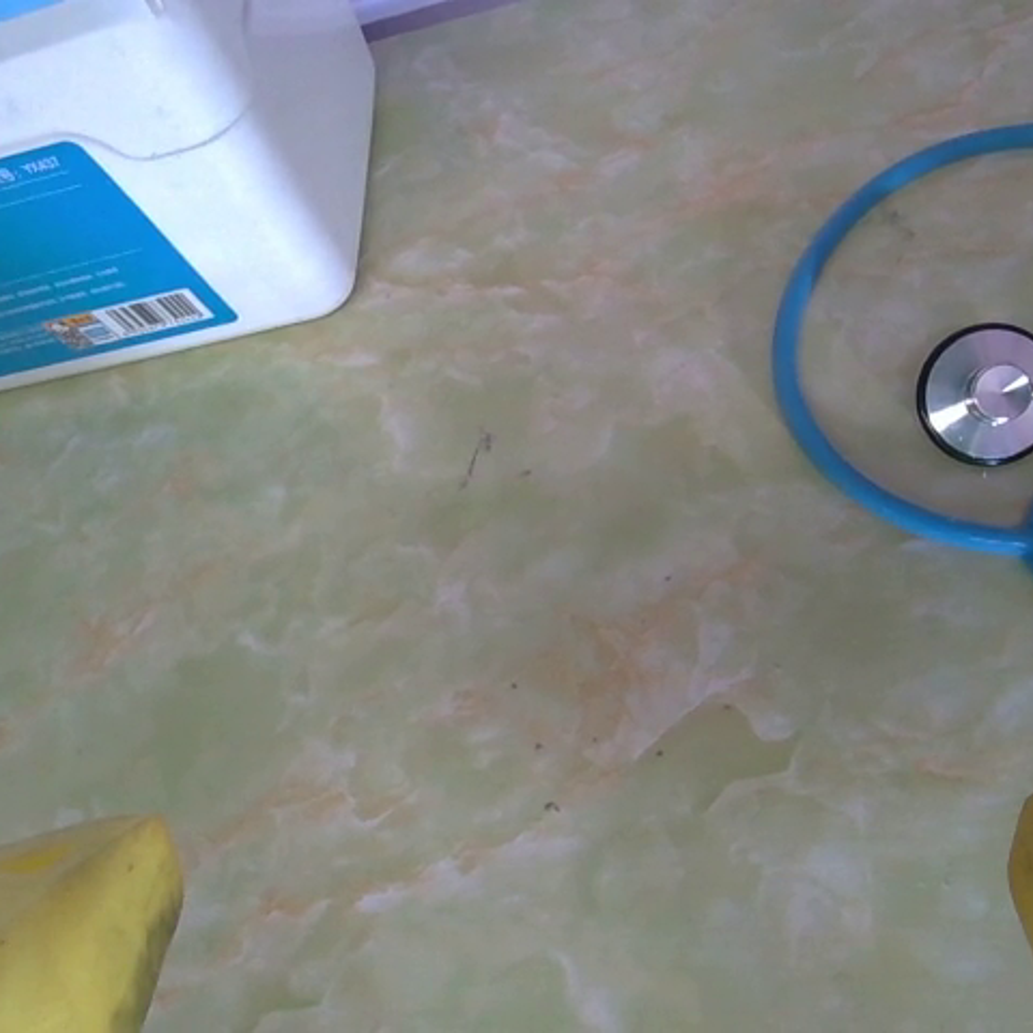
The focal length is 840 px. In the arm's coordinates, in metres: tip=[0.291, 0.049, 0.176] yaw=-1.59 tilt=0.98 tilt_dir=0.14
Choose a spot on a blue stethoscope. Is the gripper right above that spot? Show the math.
Blue stethoscope: pixel (993, 392)
Spot straight below the gripper: (734, 938)
Offset right in the picture ~ 0.100 m
Offset up in the picture ~ 0.150 m
Picture right, in the arm's axes = (cos(yaw), sin(yaw)) = (cos(-1.59), sin(-1.59)) = (-0.019, -1.000)
Picture up, in the arm's axes = (-sin(yaw), cos(yaw)) = (1.000, -0.019)
Move = offset right * picture right + offset up * picture up = 0.100 * (-0.019, -1.000) + 0.150 * (1.000, -0.019) = (0.148, -0.103) m
New position = tip + move = (0.291, 0.049) + (0.148, -0.103) = (0.439, -0.054) m
Length of the move = sqrt(0.148**2 + (-0.103)**2) = 0.180 m
Lined up (within 0.02 m)? 0.180 >= 0.02, so no
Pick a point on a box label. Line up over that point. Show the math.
Box label: pixel (22, 263)
Spot straight below the gripper: (734, 938)
Offset right in the picture ~ -0.245 m
Offset up in the picture ~ 0.242 m
Picture right, in the arm's axes = (cos(yaw), sin(yaw)) = (cos(-1.59), sin(-1.59)) = (-0.019, -1.000)
Picture up, in the arm's axes = (-sin(yaw), cos(yaw)) = (1.000, -0.019)
Move = offset right * picture right + offset up * picture up = -0.245 * (-0.019, -1.000) + 0.242 * (1.000, -0.019) = (0.247, 0.240) m
New position = tip + move = (0.291, 0.049) + (0.247, 0.240) = (0.538, 0.289) m
Length of the move = sqrt(0.247**2 + 0.240**2) = 0.344 m
Lined up already (within 0.02 m)? 0.344 >= 0.02, so no
